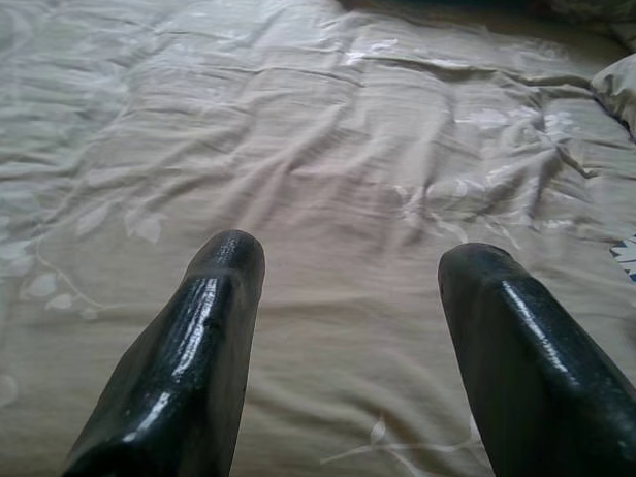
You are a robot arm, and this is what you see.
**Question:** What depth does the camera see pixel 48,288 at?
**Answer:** 292 mm

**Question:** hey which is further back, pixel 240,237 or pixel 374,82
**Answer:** pixel 374,82

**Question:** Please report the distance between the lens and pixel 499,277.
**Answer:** 76 mm

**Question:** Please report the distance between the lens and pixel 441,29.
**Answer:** 769 mm

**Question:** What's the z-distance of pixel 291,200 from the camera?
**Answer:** 389 mm

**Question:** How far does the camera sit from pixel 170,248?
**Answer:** 332 mm

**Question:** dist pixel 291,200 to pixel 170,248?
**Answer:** 117 mm

